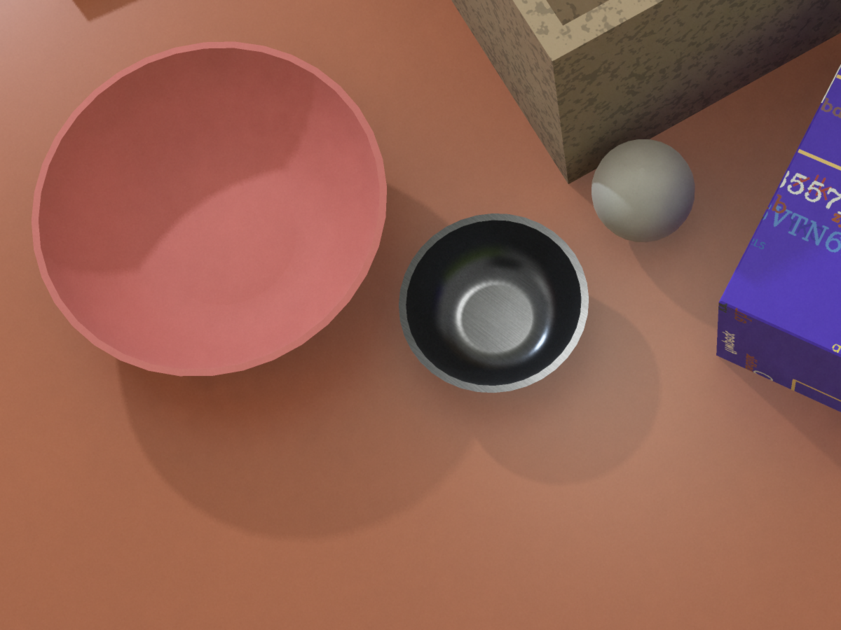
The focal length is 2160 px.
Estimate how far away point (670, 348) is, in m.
0.893
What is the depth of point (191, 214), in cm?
93.4
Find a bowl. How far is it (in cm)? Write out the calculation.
Pixel: (493, 303)
Endpoints: (428, 368), (559, 237)
Apparent span = sqrt((559 - 428)**2 + (368 - 237)**2) = 185 px
True span ~ 7.7 cm
Distance = focal length * true span / apparent span = 2160 * 7.7 / 185 = 89.9 cm
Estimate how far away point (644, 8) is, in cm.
81.3
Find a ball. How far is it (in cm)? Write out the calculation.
Pixel: (643, 190)
Endpoints: (591, 190), (694, 190)
Apparent span = 694 - 591 = 103 px
True span ~ 4.2 cm
Distance = focal length * true span / apparent span = 2160 * 4.2 / 103 = 88.1 cm
